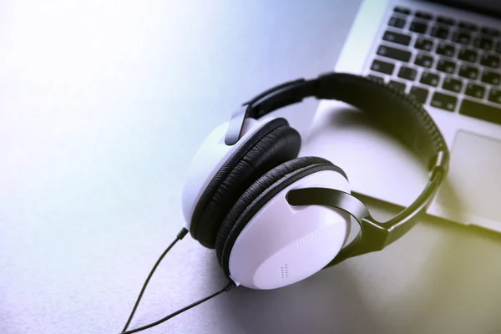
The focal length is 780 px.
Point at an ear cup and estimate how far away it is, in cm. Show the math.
Position in the image: (262, 199)
Endpoints: (215, 244), (316, 157)
Span in pixels = sqrt((316 - 215)**2 + (244 - 157)**2) = 133 px
Actual span ~ 8.3 cm
Distance from the camera = focal length * actual span / span in pixels = 780 * 8.3 / 133 = 48.7 cm
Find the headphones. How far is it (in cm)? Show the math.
Position in the image: (292, 190)
Endpoints: (192, 235), (432, 120)
Span in pixels = sqrt((432 - 192)**2 + (235 - 120)**2) = 266 px
Actual span ~ 17.2 cm
Distance from the camera = focal length * actual span / span in pixels = 780 * 17.2 / 266 = 50.4 cm
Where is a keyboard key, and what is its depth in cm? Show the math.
Position in the image: (394, 53)
Endpoints: (377, 49), (410, 57)
Span in pixels = sqrt((410 - 377)**2 + (57 - 49)**2) = 34 px
Actual span ~ 2.8 cm
Distance from the camera = focal length * actual span / span in pixels = 780 * 2.8 / 34 = 64.2 cm
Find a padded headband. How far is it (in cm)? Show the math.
Position in the image: (383, 114)
Endpoints: (281, 84), (430, 199)
Span in pixels = sqrt((430 - 281)**2 + (199 - 84)**2) = 188 px
Actual span ~ 13.9 cm
Distance from the camera = focal length * actual span / span in pixels = 780 * 13.9 / 188 = 57.7 cm
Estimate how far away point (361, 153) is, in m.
0.593
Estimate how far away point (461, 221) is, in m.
0.558
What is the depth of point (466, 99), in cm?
61.9
